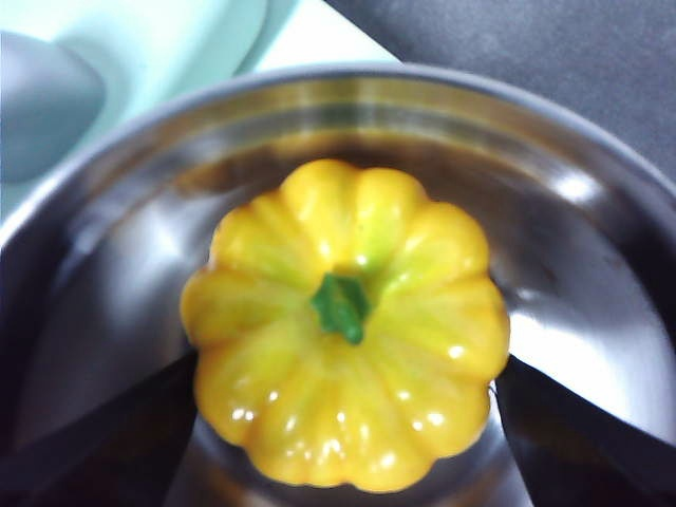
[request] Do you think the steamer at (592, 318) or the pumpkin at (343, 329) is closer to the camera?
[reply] pumpkin
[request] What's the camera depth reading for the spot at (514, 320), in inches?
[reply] 6.3
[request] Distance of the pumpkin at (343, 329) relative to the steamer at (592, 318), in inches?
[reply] 3.7
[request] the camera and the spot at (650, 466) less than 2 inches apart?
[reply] No
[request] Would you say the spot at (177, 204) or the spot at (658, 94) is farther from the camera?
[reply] spot at (658, 94)
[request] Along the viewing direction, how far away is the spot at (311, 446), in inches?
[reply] 3.4
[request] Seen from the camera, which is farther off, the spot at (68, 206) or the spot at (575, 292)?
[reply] spot at (575, 292)
